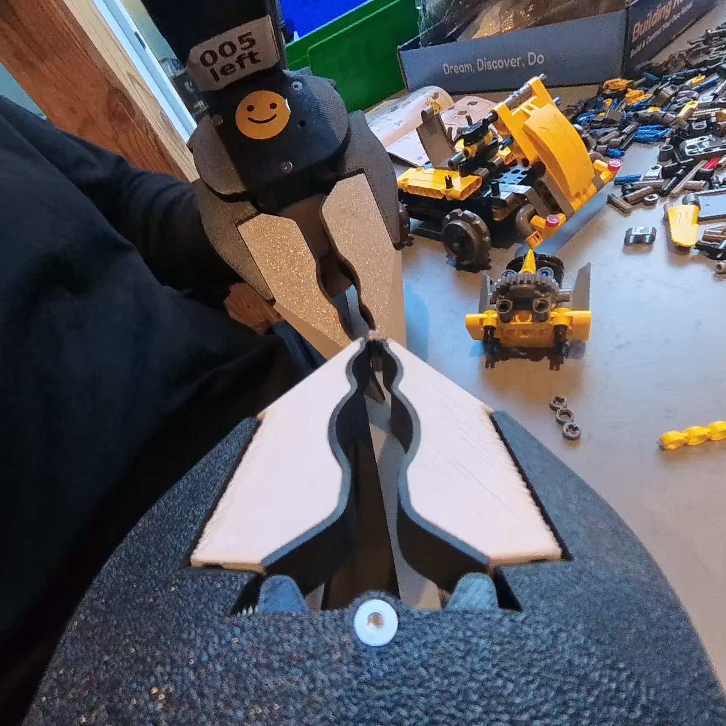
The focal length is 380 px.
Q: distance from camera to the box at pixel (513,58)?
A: 17.2 in
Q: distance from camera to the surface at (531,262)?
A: 7.1 in
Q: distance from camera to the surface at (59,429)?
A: 7.1 in
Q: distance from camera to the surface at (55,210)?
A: 9.7 in
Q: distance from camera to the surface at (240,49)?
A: 6.5 in
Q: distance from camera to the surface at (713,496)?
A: 5.0 in
